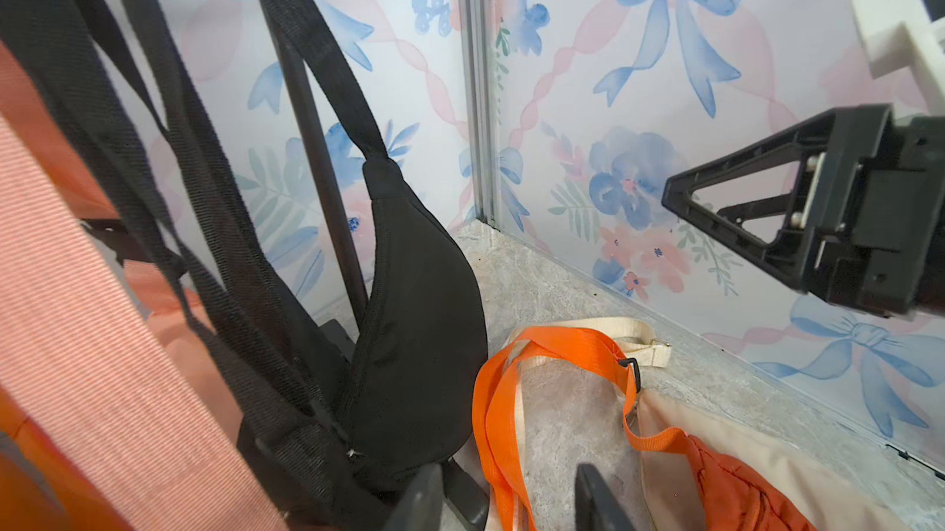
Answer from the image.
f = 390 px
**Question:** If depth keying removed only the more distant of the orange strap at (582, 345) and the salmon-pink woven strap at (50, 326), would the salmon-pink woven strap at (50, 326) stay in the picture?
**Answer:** yes

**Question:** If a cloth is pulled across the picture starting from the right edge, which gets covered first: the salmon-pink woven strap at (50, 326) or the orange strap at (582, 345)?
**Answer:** the orange strap

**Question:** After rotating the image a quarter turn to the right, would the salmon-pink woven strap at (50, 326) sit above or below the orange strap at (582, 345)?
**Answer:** above

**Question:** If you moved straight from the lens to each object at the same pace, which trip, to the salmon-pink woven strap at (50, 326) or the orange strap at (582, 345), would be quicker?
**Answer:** the salmon-pink woven strap

